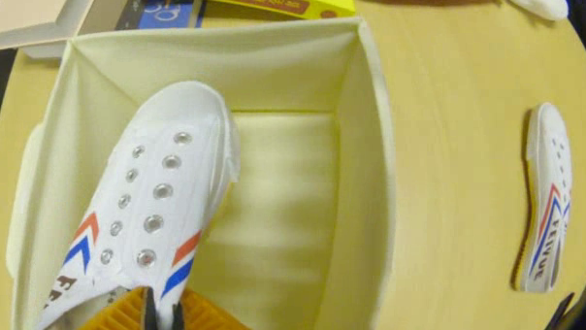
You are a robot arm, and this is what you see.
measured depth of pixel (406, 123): 31.8 cm
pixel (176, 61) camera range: 19.3 cm
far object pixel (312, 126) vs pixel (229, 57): pixel (312, 126)
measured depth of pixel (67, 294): 10.6 cm
